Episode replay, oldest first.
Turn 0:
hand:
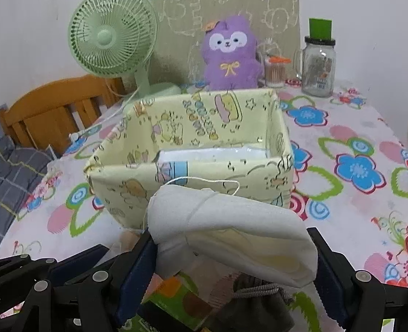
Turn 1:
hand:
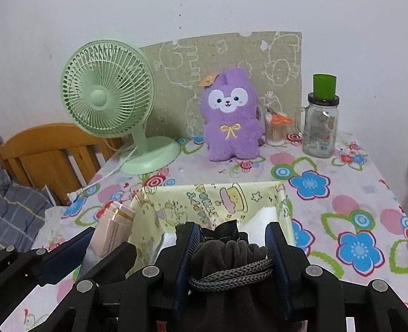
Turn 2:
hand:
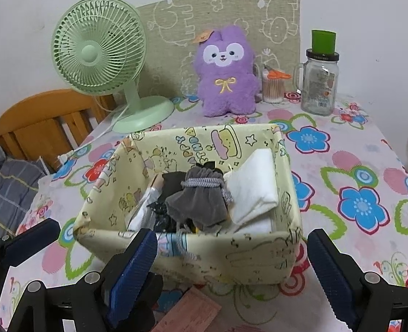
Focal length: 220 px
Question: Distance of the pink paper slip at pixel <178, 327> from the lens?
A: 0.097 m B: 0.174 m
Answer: B: 0.174 m

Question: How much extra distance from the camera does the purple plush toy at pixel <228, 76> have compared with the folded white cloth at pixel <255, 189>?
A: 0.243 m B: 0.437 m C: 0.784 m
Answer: A: 0.243 m

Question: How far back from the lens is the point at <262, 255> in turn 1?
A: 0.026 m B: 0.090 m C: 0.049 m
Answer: B: 0.090 m

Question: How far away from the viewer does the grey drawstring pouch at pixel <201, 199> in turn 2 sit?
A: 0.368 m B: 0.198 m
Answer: B: 0.198 m

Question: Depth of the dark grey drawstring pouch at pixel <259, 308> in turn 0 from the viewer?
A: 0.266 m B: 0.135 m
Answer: B: 0.135 m

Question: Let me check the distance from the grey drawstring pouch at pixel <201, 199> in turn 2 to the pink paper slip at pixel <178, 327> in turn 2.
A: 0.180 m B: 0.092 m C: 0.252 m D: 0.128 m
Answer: D: 0.128 m

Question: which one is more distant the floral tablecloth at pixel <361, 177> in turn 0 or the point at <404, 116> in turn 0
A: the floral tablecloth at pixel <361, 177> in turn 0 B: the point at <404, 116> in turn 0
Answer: B: the point at <404, 116> in turn 0

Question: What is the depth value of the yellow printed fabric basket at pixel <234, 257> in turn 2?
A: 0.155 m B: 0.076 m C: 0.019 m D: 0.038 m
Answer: A: 0.155 m

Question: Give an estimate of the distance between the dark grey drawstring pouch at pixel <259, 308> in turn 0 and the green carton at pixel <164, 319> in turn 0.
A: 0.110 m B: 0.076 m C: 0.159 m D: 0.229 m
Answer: B: 0.076 m

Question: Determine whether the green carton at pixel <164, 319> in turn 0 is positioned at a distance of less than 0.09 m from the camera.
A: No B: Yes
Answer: A: No

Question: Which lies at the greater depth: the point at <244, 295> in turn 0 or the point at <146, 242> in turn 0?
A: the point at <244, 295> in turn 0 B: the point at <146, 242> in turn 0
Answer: A: the point at <244, 295> in turn 0

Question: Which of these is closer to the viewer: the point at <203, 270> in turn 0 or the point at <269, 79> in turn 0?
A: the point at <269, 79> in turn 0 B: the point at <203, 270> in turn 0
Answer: B: the point at <203, 270> in turn 0

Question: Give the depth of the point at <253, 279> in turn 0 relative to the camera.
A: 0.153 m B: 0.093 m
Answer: A: 0.153 m

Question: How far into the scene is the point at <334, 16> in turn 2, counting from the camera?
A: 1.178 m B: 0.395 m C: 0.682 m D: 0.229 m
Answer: B: 0.395 m

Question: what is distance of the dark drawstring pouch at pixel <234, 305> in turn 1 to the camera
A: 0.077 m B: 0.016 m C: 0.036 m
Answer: A: 0.077 m

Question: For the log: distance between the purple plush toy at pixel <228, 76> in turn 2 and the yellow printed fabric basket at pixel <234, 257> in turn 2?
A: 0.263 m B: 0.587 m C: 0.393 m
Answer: C: 0.393 m

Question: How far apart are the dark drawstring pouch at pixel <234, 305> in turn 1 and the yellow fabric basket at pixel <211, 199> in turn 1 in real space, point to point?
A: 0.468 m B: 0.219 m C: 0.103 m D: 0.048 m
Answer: B: 0.219 m

